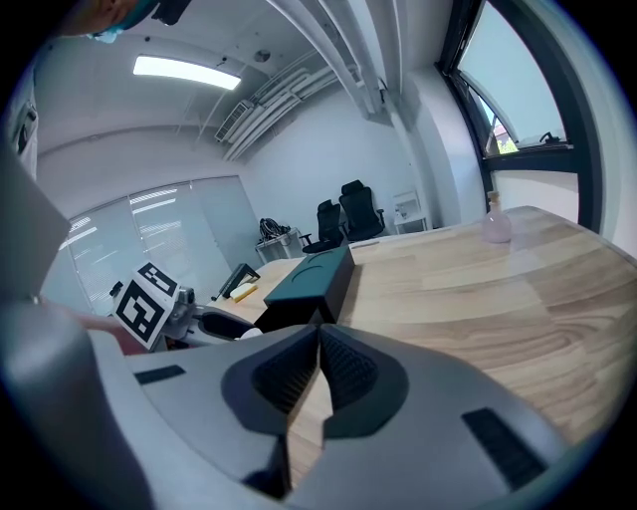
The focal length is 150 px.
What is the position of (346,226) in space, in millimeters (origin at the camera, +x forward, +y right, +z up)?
(2395, 451, 418)

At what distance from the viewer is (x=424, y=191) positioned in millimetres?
1492

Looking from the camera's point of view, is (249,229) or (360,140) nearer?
(360,140)

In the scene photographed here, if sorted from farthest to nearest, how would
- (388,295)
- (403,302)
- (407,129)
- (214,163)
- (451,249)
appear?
(214,163), (407,129), (451,249), (388,295), (403,302)

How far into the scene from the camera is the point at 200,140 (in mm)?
2143

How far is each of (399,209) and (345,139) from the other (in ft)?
4.48

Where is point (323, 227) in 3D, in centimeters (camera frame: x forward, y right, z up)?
(246.9, 8.1, 41.0)

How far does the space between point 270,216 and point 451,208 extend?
3.09 metres

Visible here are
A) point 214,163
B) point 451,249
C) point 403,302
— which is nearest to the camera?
point 403,302

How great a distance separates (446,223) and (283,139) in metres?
2.96

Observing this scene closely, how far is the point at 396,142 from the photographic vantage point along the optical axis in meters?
1.74

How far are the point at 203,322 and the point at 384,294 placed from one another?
32.6 cm

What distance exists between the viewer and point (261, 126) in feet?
6.75

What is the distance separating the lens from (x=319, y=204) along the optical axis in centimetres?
249.6

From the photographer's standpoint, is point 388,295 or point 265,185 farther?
point 265,185

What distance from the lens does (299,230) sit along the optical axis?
9.744 feet

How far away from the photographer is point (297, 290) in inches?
11.40

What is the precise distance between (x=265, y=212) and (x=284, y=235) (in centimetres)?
98.6

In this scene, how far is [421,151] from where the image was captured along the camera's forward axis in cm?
147.7

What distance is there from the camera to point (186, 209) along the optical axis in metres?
2.00

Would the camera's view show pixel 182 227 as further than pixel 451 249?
Yes

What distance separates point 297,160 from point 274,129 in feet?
2.88

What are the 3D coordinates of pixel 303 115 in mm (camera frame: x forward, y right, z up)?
(2063, -278, 2383)
